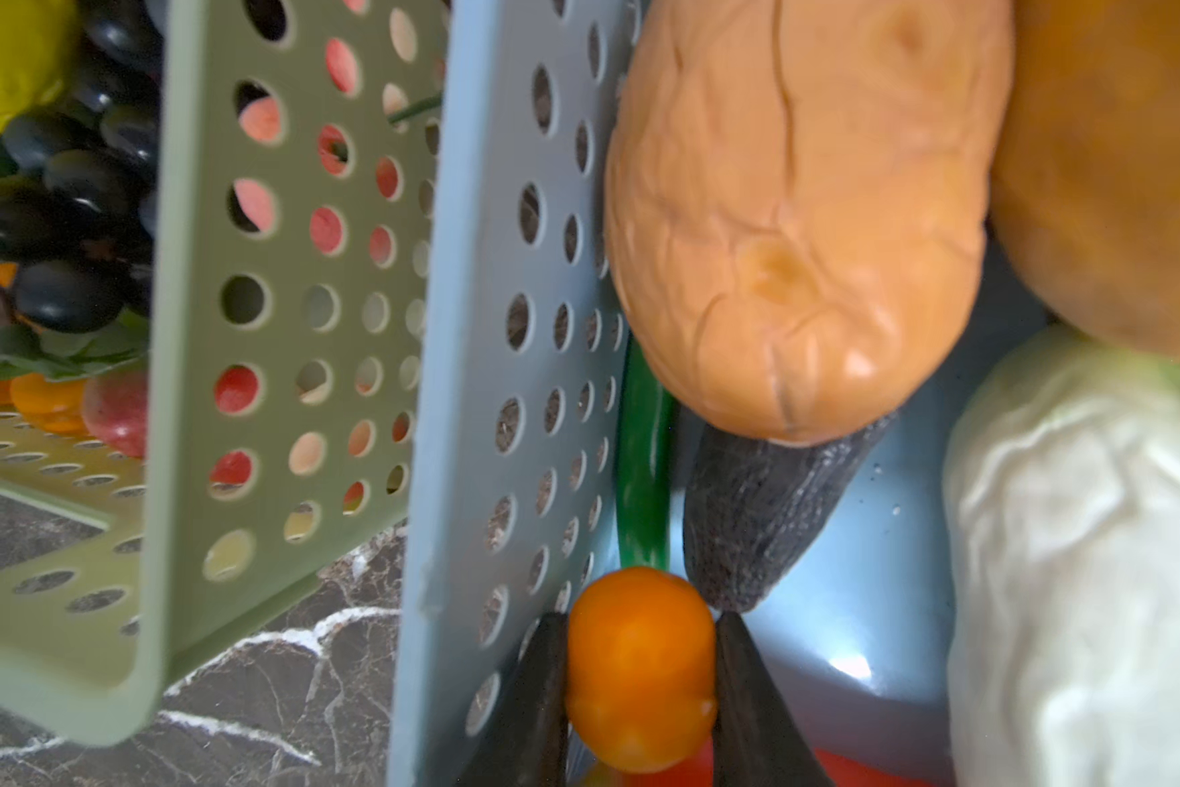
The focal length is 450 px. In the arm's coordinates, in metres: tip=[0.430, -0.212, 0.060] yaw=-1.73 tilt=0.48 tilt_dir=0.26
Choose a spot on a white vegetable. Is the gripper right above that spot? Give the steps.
White vegetable: pixel (1099, 574)
Where the gripper would land: (633, 645)
Error right in the picture ≈ 0.078 m
Error up in the picture ≈ 0.023 m
Picture right, in the arm's axes = (cos(yaw), sin(yaw)) = (cos(-1.73), sin(-1.73)) = (-0.159, -0.987)
Picture up, in the arm's axes = (-sin(yaw), cos(yaw)) = (0.987, -0.159)
Move = error right × picture right + error up × picture up = 0.078 × (-0.159, -0.987) + 0.023 × (0.987, -0.159) = (0.010, -0.081) m
Goal = tip + move = (0.430, -0.212) + (0.010, -0.081) = (0.440, -0.293) m
Distance to move = √(0.010² + (-0.081)²) = 0.082 m
Lined up (within 0.02 m)? 0.082 ≥ 0.02, so no
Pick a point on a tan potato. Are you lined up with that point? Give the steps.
Tan potato: pixel (786, 226)
Where the gripper would land: (633, 645)
Error right in the picture ≈ 0.025 m
Error up in the picture ≈ 0.070 m
Picture right, in the arm's axes = (cos(yaw), sin(yaw)) = (cos(-1.73), sin(-1.73)) = (-0.159, -0.987)
Picture up, in the arm's axes = (-sin(yaw), cos(yaw)) = (0.987, -0.159)
Move = error right × picture right + error up × picture up = 0.025 × (-0.159, -0.987) + 0.070 × (0.987, -0.159) = (0.065, -0.036) m
Goal = tip + move = (0.430, -0.212) + (0.065, -0.036) = (0.495, -0.248) m
Distance to move = √(0.065² + (-0.036)²) = 0.074 m
Lined up (within 0.02 m)? 0.074 ≥ 0.02, so no
